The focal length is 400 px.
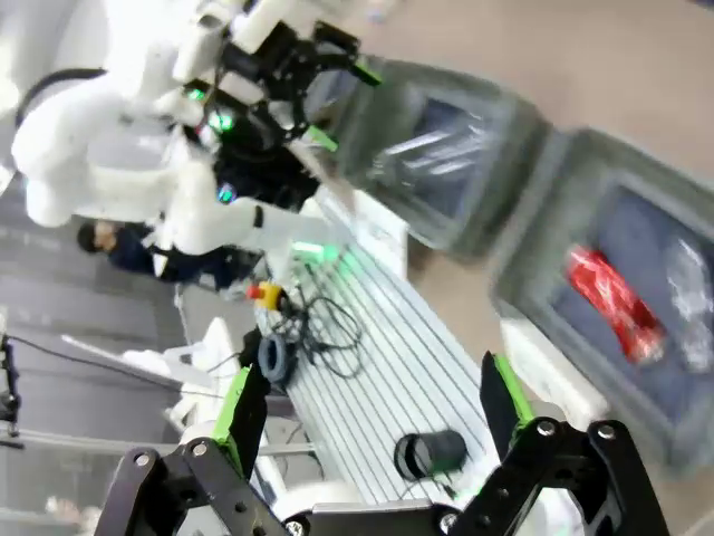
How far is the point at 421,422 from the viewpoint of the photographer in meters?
0.723

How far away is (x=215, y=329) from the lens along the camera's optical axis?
1201 millimetres

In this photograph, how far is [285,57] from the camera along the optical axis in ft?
1.291

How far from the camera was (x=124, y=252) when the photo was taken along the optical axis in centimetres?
237.6

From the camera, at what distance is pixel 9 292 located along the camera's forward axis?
2.792 metres

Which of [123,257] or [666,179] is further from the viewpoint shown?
[123,257]

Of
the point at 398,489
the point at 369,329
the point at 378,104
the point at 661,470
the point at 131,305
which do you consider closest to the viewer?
the point at 661,470

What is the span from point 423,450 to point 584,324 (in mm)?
336

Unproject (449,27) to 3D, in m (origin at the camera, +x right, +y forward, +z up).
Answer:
(0.173, 0.653, 0.467)

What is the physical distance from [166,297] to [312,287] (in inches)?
154.44

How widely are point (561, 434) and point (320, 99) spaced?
37.93 inches

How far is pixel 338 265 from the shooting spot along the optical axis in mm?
995

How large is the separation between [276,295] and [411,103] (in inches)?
25.81

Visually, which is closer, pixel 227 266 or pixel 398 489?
pixel 398 489

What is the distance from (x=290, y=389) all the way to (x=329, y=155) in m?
0.607

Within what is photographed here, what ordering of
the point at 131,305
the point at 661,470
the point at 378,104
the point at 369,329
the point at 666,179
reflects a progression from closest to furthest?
the point at 661,470 → the point at 666,179 → the point at 378,104 → the point at 369,329 → the point at 131,305

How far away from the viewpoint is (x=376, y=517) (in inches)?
2.99

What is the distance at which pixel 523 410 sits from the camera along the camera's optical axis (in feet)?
0.357

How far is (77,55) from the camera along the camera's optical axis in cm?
355.7

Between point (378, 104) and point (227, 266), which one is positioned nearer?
point (378, 104)

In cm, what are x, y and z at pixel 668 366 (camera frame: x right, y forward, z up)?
(31.5, 31.9, -9.1)

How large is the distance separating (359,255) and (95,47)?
15.896ft

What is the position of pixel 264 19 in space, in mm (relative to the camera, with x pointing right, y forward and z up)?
(-88, 331, 247)
